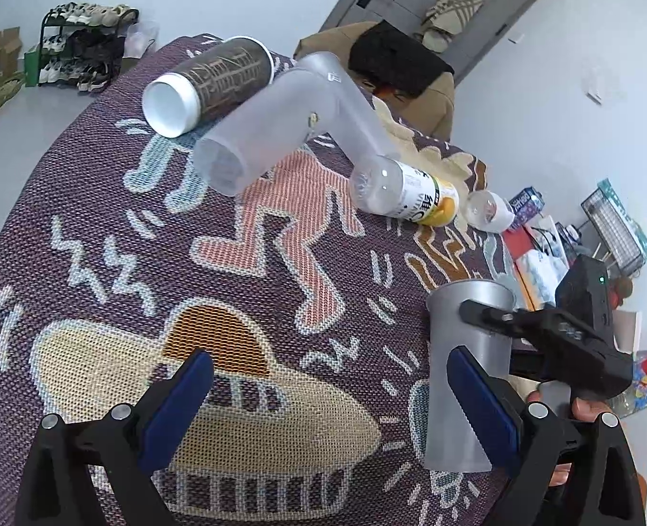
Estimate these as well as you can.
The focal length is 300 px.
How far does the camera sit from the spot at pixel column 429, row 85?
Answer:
78.1 cm
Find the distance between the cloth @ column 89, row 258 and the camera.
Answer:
14.7 cm
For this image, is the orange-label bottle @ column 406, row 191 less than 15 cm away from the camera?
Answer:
No
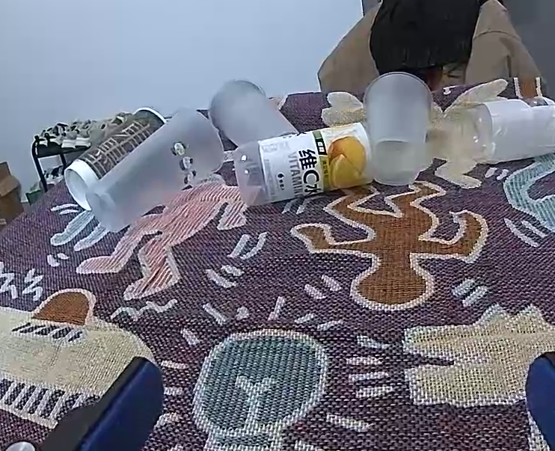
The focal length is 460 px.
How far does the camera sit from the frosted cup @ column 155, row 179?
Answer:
48.4 cm
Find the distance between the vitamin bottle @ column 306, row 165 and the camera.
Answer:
42.4 cm
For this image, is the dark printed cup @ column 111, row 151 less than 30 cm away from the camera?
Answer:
No
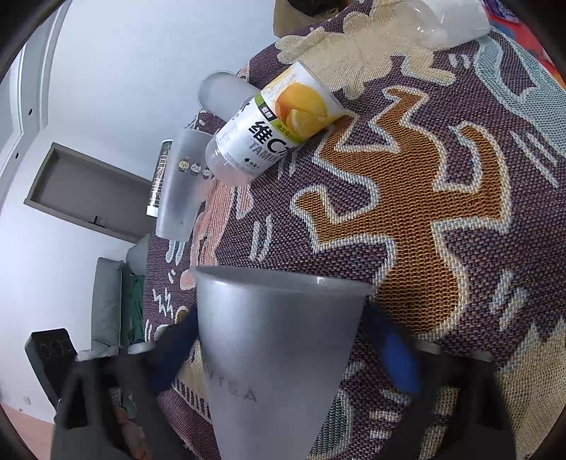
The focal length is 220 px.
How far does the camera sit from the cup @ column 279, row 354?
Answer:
6.7 cm
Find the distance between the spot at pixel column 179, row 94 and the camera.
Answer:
137.1 cm
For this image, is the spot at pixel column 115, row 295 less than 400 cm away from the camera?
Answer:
Yes
